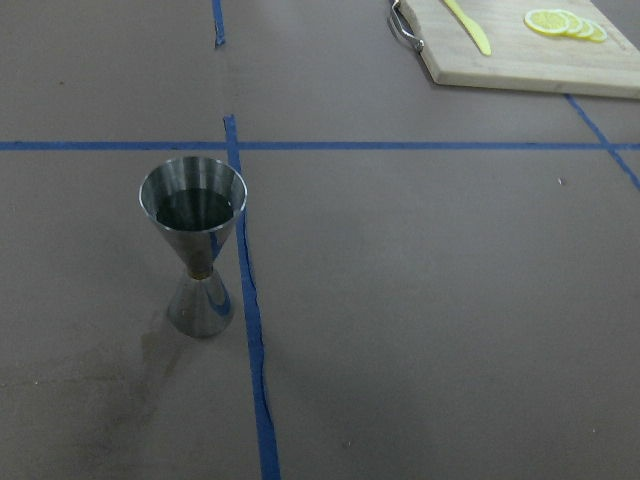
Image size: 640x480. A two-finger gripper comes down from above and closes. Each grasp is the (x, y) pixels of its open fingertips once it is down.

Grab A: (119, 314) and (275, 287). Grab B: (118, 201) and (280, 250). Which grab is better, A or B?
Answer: B

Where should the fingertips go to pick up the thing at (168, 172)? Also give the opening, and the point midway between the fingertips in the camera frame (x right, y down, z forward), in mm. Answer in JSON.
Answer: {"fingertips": [[122, 234], [265, 226]], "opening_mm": 70, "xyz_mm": [-63, -6, 235]}

